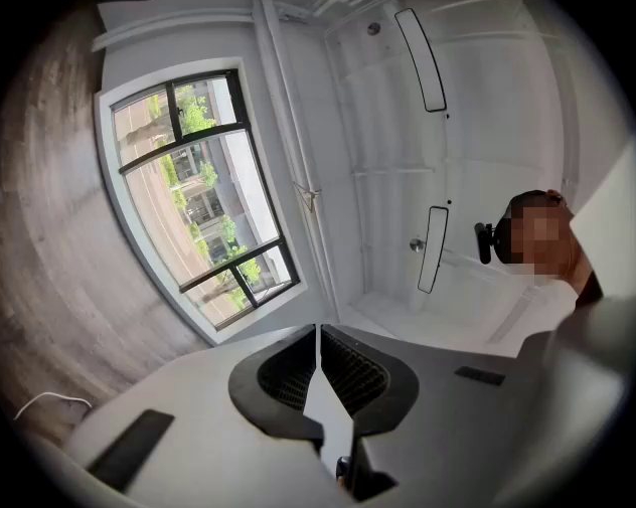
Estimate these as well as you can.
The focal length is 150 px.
<question>I want to know how far the spot at pixel x=391, y=330 is from the camera. (Unit: feet) Number only.</question>
<answer>7.9</answer>
<question>Which one's further back, the spot at pixel x=262, y=294 or the spot at pixel x=244, y=286?</question>
<answer>spot at pixel x=262, y=294</answer>
<question>Camera distance of the spot at pixel x=446, y=178? (Unit: feet) Number only.</question>
<answer>4.1</answer>
<question>which is nearer, the spot at pixel x=447, y=205 or the spot at pixel x=274, y=219</question>
<answer>spot at pixel x=447, y=205</answer>
<question>From this vantage point, how far off is the spot at pixel x=412, y=277? (Unit: feet) Number only.</question>
<answer>7.5</answer>
